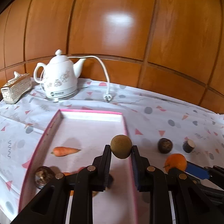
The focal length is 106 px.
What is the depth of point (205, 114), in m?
0.465
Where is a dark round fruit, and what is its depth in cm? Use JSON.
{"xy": [42, 177], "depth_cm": 11.9}
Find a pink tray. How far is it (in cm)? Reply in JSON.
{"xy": [90, 111], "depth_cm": 28.1}
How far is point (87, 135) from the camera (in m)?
0.247
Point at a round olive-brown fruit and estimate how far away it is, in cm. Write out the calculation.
Location: (121, 146)
Endpoints: (121, 134), (121, 159)
Size in pixels = 159 - 134 = 25 px
Actual size ≈ 2.7 cm
Depth = focal length · actual size / size in pixels = 106 · 2.7 / 25 = 11.4 cm
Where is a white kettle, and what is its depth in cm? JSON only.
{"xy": [59, 79], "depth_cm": 31.0}
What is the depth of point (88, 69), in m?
0.450
